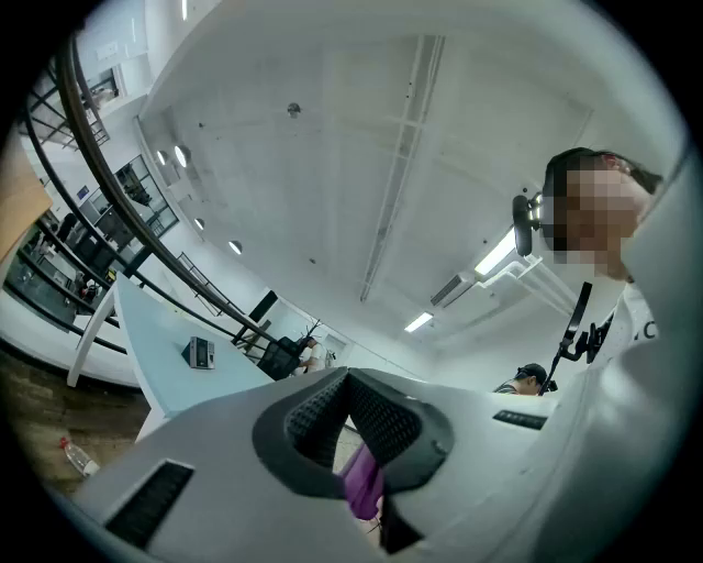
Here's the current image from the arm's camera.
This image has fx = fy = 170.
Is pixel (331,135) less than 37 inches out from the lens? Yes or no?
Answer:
No
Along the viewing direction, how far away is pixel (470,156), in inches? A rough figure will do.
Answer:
56 inches
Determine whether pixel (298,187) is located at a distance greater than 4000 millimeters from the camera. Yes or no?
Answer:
No
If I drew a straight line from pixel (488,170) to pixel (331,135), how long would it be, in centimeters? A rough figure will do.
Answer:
221 centimeters
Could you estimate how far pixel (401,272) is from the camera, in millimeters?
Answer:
3439 millimeters
